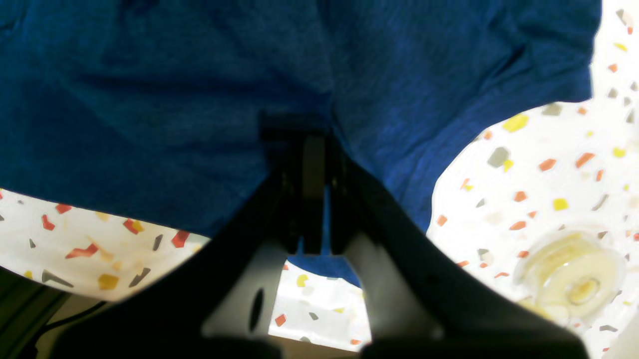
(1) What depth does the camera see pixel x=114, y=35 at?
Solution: 134 millimeters
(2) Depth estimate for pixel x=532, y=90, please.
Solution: 156 millimeters
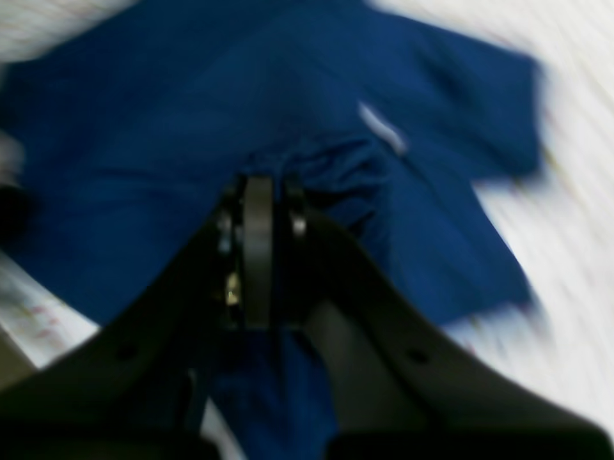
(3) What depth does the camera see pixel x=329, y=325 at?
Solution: 81 millimeters
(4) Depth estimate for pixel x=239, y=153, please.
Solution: 323 millimeters
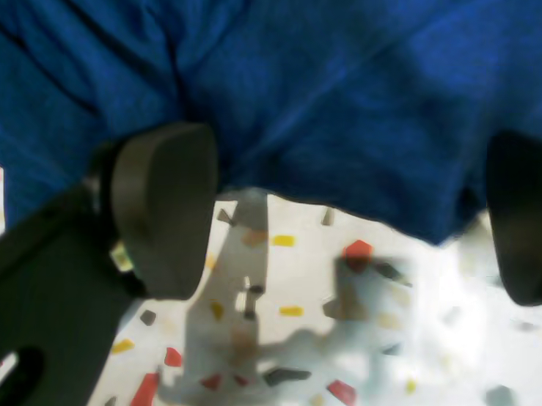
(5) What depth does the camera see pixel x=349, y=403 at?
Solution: 170 millimeters
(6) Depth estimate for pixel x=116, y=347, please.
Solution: 192 millimeters
